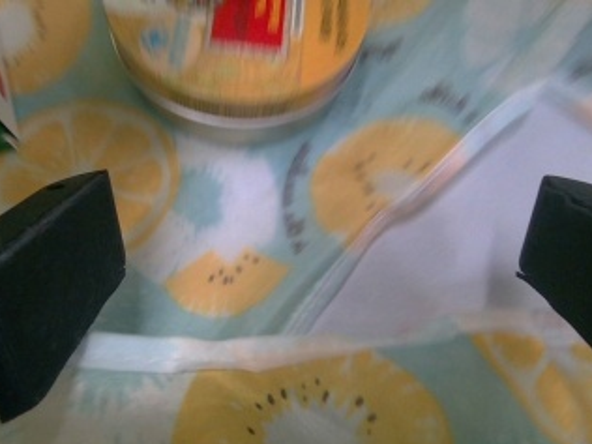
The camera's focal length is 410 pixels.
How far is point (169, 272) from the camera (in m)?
0.101
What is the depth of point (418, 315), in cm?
11.2
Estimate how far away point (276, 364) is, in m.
0.099
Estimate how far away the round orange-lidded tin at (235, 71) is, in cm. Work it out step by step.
Actual size: about 5.5 cm
Edges: (130, 71), (349, 71)
Size in pixels = 349 - 130 = 219 px
Depth = focal length * actual size / size in pixels = 410 * 5.5 / 219 = 10.3 cm
